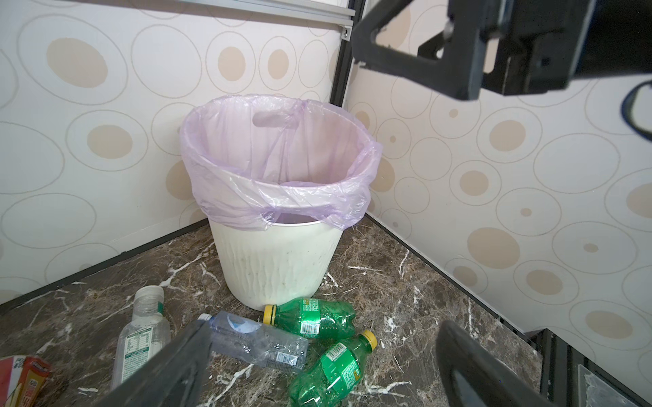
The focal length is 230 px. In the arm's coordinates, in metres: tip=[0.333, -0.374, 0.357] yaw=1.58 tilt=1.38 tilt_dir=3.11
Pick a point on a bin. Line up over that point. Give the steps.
Bin: pixel (278, 268)
Where the gripper would land: below the image
Offset right in the image: about -0.028 m
Offset up in the image: about 0.166 m
Image right, in the arm's axes = (cos(yaw), sin(yaw)) = (cos(1.58), sin(1.58)) = (-0.009, 1.000)
Image up, in the arm's axes = (-sin(yaw), cos(yaw)) = (-1.000, -0.009)
Move = offset right * image right + offset up * image up = -0.028 * (-0.009, 1.000) + 0.166 * (-1.000, -0.009) = (-0.166, -0.029) m
Goal = tip + move = (0.333, -0.374) + (-0.166, -0.029) = (0.167, -0.403) m
Length of the move = sqrt((-0.166)^2 + (-0.029)^2) = 0.169 m
Lined up before the move (within 0.02 m)? 0.169 >= 0.02, so no
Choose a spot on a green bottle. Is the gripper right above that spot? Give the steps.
Green bottle: pixel (310, 319)
Where the gripper would land: below the image
Offset right in the image: about 0.033 m
Offset up in the image: about 0.148 m
Image right, in the arm's axes = (cos(yaw), sin(yaw)) = (cos(1.58), sin(1.58)) = (-0.009, 1.000)
Image up, in the arm's axes = (-sin(yaw), cos(yaw)) = (-1.000, -0.009)
Move = offset right * image right + offset up * image up = 0.033 * (-0.009, 1.000) + 0.148 * (-1.000, -0.009) = (-0.148, 0.032) m
Goal = tip + move = (0.333, -0.374) + (-0.148, 0.032) = (0.185, -0.342) m
Length of the move = sqrt((-0.148)^2 + 0.032^2) = 0.151 m
Lined up (within 0.02 m)? 0.151 >= 0.02, so no
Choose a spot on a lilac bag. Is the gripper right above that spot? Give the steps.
Lilac bag: pixel (282, 197)
Where the gripper would land: below the image
Offset right in the image: about -0.032 m
Offset up in the image: about 0.147 m
Image right, in the arm's axes = (cos(yaw), sin(yaw)) = (cos(1.58), sin(1.58)) = (-0.009, 1.000)
Image up, in the arm's axes = (-sin(yaw), cos(yaw)) = (-1.000, -0.009)
Move = offset right * image right + offset up * image up = -0.032 * (-0.009, 1.000) + 0.147 * (-1.000, -0.009) = (-0.147, -0.033) m
Goal = tip + move = (0.333, -0.374) + (-0.147, -0.033) = (0.186, -0.407) m
Length of the move = sqrt((-0.147)^2 + (-0.033)^2) = 0.151 m
Lined up (within 0.02 m)? 0.151 >= 0.02, so no
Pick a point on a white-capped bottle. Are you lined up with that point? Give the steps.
White-capped bottle: pixel (141, 338)
Where the gripper would land: below the image
Offset right in the image: about -0.205 m
Offset up in the image: about 0.103 m
Image right, in the arm's axes = (cos(yaw), sin(yaw)) = (cos(1.58), sin(1.58)) = (-0.009, 1.000)
Image up, in the arm's axes = (-sin(yaw), cos(yaw)) = (-1.000, -0.009)
Move = offset right * image right + offset up * image up = -0.205 * (-0.009, 1.000) + 0.103 * (-1.000, -0.009) = (-0.101, -0.206) m
Goal = tip + move = (0.333, -0.374) + (-0.101, -0.206) = (0.232, -0.580) m
Length of the move = sqrt((-0.101)^2 + (-0.206)^2) = 0.229 m
Lined up (within 0.02 m)? 0.229 >= 0.02, so no
